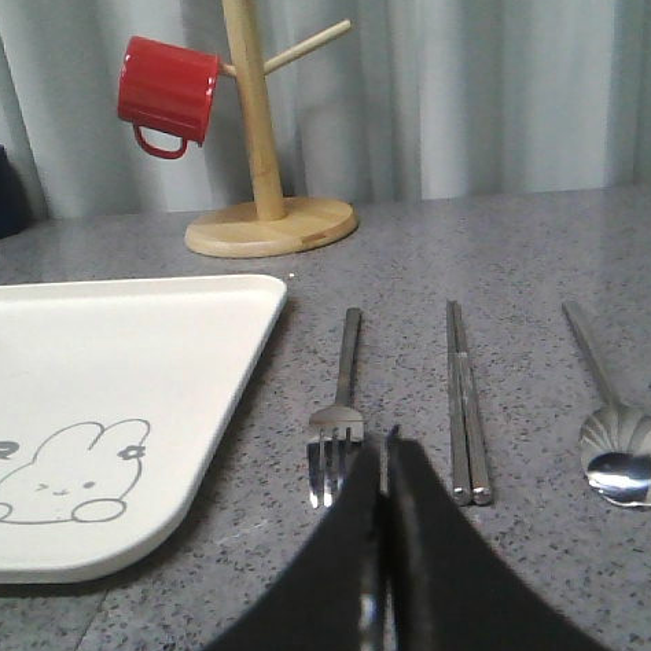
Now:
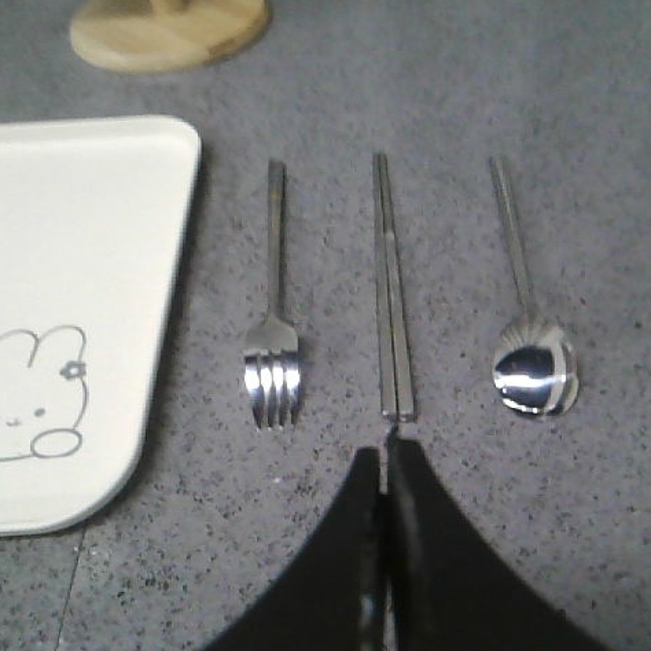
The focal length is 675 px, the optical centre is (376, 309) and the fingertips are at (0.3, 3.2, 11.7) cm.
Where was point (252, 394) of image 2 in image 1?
[310, 473]
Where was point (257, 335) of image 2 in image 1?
[321, 416]
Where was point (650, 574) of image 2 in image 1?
out of view
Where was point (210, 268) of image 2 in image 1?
[282, 381]
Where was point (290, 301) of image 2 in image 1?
[359, 404]
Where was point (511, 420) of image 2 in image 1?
[606, 509]
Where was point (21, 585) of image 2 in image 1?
[22, 642]
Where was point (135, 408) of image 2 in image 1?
[184, 479]
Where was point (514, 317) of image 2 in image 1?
[596, 411]
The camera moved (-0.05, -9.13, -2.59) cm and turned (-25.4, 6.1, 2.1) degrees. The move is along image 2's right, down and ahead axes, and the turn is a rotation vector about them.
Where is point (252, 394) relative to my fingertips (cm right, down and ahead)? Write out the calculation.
Same point in image 1: (310, 473)
Lens distortion: small
Without the rotation = (310, 473) rotated by (25.4, -6.1, -2.1) degrees = (237, 172)
Disparity in y = 172 − 394 = -222 px
Pixels from centre = 172 − 309 = -137 px
Depth = (focal length × move down − pixels from centre × move ahead) ÷ disparity = (675 × (-9.13) − (-137) × (-2.59)) ÷ (-222) = (-6162.75 − 354.83) ÷ (-222) = -6517.58 ÷ (-222) = 29.4 cm
Right of the camera = (x − centre x) × depth ÷ focal length = (252 − 376) × 29.4 ÷ 675 = -5.4 cm
Down from the camera = (y − centre y) × depth ÷ focal length = (394 − 309) × 29.4 ÷ 675 = 3.7 cm
From the fingertips = (right, down, depth) − fingertips = (-5.4, 3.7, 29.4) − (0.3, 3.2, 11.7) = (-5.7, 0.5, 17.7) cm
Between the fingers? no
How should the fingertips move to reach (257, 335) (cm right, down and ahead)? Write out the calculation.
Same point in image 1: (321, 416)
Lens distortion: small
Without the rotation = (321, 416) rotated by (25.4, -6.1, -2.1) degrees = (242, 113)
Disparity in y = 113 − 335 = -222 px
Pixels from centre = 113 − 309 = -196 px
Depth = (focal length × move down − pixels from centre × move ahead) ÷ disparity = (675 × (-9.13) − (-196) × (-2.59)) ÷ (-222) = (-6162.75 − 507.64) ÷ (-222) = -6670.39 ÷ (-222) = 30.0 cm
Right of the camera = (x − centre x) × depth ÷ focal length = (257 − 376) × 30.0 ÷ 675 = -5.3 cm
Down from the camera = (y − centre y) × depth ÷ focal length = (335 − 309) × 30.0 ÷ 675 = 1.2 cm
From the fingertips = (right, down, depth) − fingertips = (-5.3, 1.2, 30.0) − (0.3, 3.2, 11.7) = (-5.6, -2.0, 18.3) cm
Between the fingers? no
